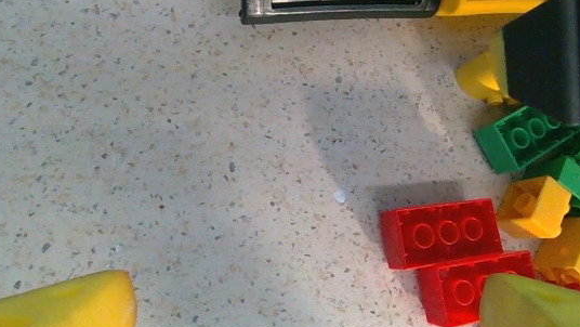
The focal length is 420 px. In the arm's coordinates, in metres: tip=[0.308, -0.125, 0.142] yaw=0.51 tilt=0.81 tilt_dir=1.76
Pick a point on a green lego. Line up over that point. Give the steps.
Green lego: pixel (528, 135)
Going straight down, the gripper lands at: (227, 277)
Offset right in the picture ≈ 0.178 m
Offset up in the picture ≈ 0.085 m
Picture right, in the arm's axes = (cos(yaw), sin(yaw)) = (cos(0.51), sin(0.51)) = (0.873, 0.488)
Picture up, in the arm's axes = (-sin(yaw), cos(yaw)) = (-0.488, 0.873)
Move = offset right × picture right + offset up × picture up = 0.178 × (0.873, 0.488) + 0.085 × (-0.488, 0.873) = (0.114, 0.161) m
Goal = tip + move = (0.308, -0.125) + (0.114, 0.161) = (0.422, 0.036) m
Length of the move = √(0.114² + 0.161²) = 0.197 m
Lined up to begin with (within 0.02 m)? 0.197 ≥ 0.02, so no
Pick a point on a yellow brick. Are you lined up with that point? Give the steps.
Yellow brick: pixel (535, 204)
Going straight down, the gripper lands at: (227, 277)
Offset right in the picture ≈ 0.170 m
Offset up in the picture ≈ 0.041 m
Picture right, in the arm's axes = (cos(yaw), sin(yaw)) = (cos(0.51), sin(0.51)) = (0.873, 0.488)
Picture up, in the arm's axes = (-sin(yaw), cos(yaw)) = (-0.488, 0.873)
Move = offset right × picture right + offset up × picture up = 0.170 × (0.873, 0.488) + 0.041 × (-0.488, 0.873) = (0.128, 0.119) m
Goal = tip + move = (0.308, -0.125) + (0.128, 0.119) = (0.436, -0.006) m
Length of the move = √(0.128² + 0.119²) = 0.175 m
Lined up (within 0.02 m)? 0.175 ≥ 0.02, so no
